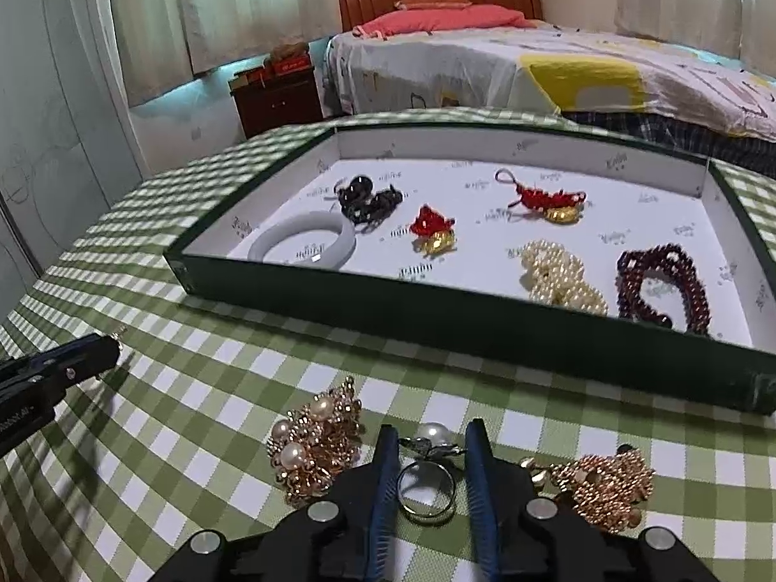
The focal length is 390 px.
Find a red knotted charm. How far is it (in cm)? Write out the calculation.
Pixel: (433, 231)
Edge pixels: (413, 222), (454, 244)
Size in the image = √((454 - 413)² + (244 - 222)²) = 47 px
Real size ≈ 2.6 cm
Depth = focal length × real size / size in the image = 390 × 2.6 / 47 = 21.6 cm
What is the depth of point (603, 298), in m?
0.17
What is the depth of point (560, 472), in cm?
12.0
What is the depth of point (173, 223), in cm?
30.9
